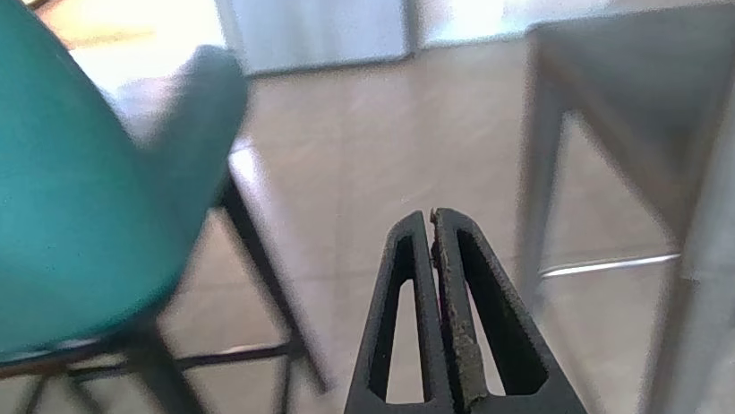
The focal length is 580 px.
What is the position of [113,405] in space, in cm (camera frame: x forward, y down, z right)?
(102.8, 35.6, -45.5)

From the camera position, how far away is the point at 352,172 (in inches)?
62.38

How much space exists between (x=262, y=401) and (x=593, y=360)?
585 mm

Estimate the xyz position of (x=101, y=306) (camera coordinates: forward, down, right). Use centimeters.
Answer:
(36.9, 6.4, -16.9)

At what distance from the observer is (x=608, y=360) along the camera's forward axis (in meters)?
0.972

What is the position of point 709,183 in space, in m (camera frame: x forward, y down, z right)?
(0.354, -0.015, 0.216)

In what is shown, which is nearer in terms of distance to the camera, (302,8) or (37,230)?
(37,230)

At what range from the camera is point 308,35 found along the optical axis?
6.941 feet

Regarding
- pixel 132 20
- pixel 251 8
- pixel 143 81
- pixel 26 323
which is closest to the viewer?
pixel 26 323

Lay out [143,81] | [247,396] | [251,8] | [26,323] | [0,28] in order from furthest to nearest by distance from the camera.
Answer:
1. [251,8]
2. [247,396]
3. [143,81]
4. [26,323]
5. [0,28]

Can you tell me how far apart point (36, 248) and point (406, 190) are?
47.21 inches

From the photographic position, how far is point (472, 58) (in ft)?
6.940

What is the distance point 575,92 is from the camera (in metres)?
0.584

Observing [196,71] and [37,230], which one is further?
[196,71]

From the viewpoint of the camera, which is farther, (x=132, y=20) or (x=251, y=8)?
(x=132, y=20)

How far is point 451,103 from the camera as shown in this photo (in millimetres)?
1847

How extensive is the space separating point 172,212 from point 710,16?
2.006 feet

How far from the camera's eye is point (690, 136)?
0.443 meters

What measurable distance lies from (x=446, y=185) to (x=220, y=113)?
39.39 inches

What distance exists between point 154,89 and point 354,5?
5.459 ft

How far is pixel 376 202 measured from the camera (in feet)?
4.791

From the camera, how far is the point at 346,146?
1.698 m

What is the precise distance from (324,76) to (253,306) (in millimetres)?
1150
